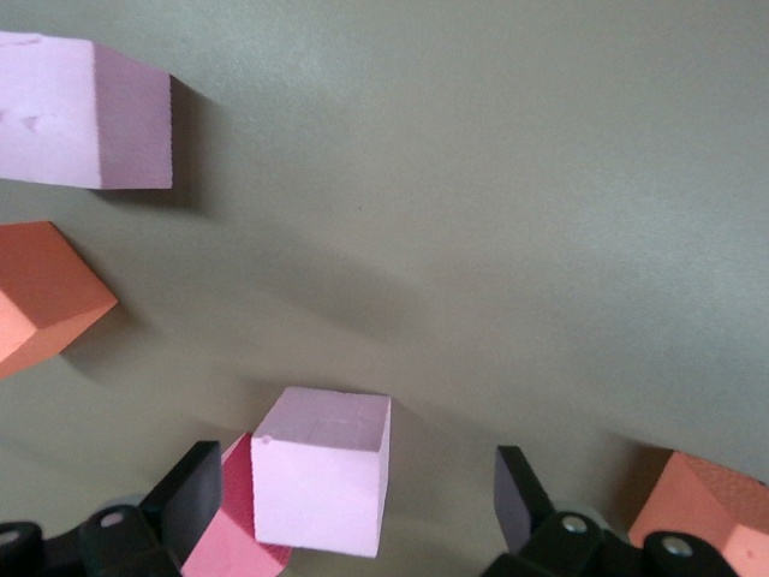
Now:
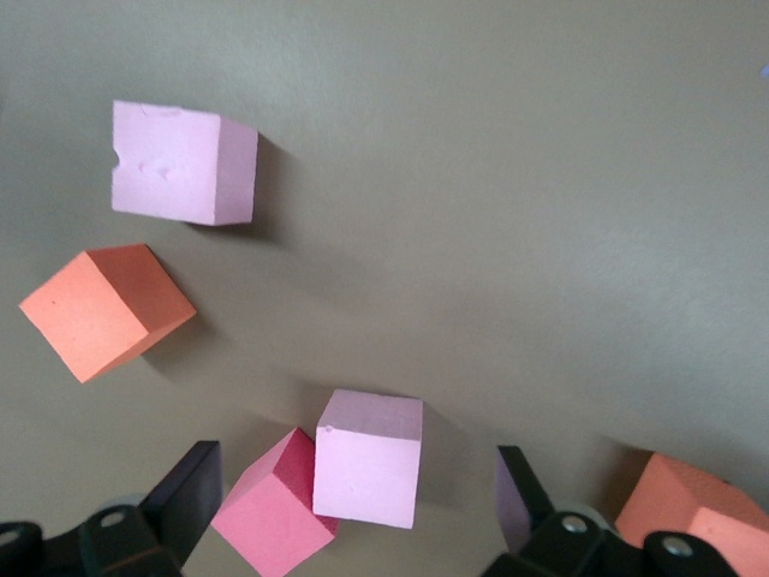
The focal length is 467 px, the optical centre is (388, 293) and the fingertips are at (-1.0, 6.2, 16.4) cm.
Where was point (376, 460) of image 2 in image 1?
[326, 476]
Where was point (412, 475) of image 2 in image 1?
[372, 492]
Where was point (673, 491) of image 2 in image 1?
[697, 496]
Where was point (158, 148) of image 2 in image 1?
[19, 89]
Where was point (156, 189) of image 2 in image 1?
[25, 145]
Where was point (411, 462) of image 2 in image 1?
[370, 476]
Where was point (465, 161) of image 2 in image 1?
[428, 98]
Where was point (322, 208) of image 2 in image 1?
[255, 167]
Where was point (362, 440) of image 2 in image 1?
[307, 452]
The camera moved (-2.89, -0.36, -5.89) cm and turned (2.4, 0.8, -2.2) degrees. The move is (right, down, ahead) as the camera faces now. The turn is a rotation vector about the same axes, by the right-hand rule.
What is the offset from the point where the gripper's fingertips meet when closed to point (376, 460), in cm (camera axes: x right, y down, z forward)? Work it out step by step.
Same point in image 1: (326, 476)
Lens distortion: small
Without the rotation = (326, 476) rotated by (-2.4, -0.8, 2.2) degrees = (311, 497)
Parallax in x = 311 - 376 = -65 px
Pixels from centre = 311 - 388 = -77 px
Depth = (focal length × move right - pixels from centre × move ahead) / parallax = (467 × (-2.89) - (-77) × (-5.89)) / (-65) = (-1349.63 - 453.53) / (-65) = -1803.16 / (-65) = 27.7 cm
Right of the camera = (x - centre x) × depth / focal length = (376 - 388) × 27.7 / 467 = -0.7 cm
Down from the camera = (y - centre y) × depth / focal length = (460 - 293) × 27.7 / 467 = 9.9 cm
Offset = (right, down, depth) - fingertips = (-0.7, 9.9, 27.7) - (-1.0, 6.2, 16.4) = (0.3, 3.7, 11.3) cm
Would the fingertips close on that exact spot? no
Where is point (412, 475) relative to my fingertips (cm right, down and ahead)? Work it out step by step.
Same point in image 1: (372, 492)
Lens distortion: small
Without the rotation = (372, 492) rotated by (-2.4, -0.8, 2.2) degrees = (357, 515)
Parallax in x = 357 - 412 = -55 px
Pixels from centre = 357 - 388 = -31 px
Depth = (focal length × move right - pixels from centre × move ahead) / parallax = (467 × (-2.89) - (-31) × (-5.89)) / (-55) = (-1349.63 - 182.59) / (-55) = -1532.22 / (-55) = 27.9 cm
Right of the camera = (x - centre x) × depth / focal length = (412 - 388) × 27.9 / 467 = 1.4 cm
Down from the camera = (y - centre y) × depth / focal length = (475 - 293) × 27.9 / 467 = 10.9 cm
Offset = (right, down, depth) - fingertips = (1.4, 10.9, 27.9) - (-1.0, 6.2, 16.4) = (2.4, 4.7, 11.5) cm
Would the fingertips close on that exact spot? no
